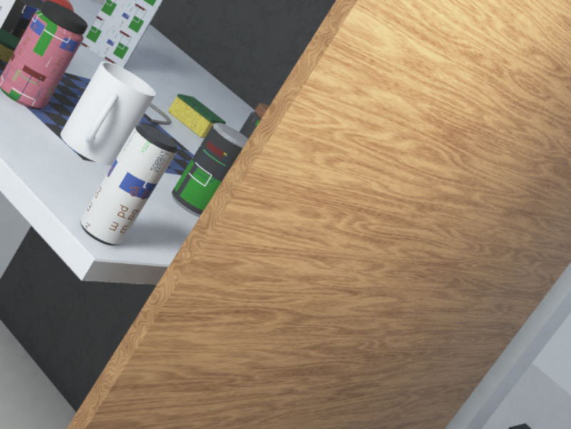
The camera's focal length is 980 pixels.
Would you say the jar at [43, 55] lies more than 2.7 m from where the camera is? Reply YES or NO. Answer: NO.
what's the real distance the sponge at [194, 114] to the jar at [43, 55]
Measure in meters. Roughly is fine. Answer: 0.5
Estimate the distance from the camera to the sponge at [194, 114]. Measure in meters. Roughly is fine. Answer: 1.8
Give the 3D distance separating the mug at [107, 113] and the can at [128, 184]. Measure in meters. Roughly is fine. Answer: 0.2
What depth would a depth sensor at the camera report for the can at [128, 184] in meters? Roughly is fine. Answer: 1.1
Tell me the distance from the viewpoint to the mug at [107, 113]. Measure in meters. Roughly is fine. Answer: 1.3
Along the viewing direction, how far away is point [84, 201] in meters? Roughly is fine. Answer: 1.2
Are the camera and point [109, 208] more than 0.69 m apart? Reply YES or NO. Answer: YES.
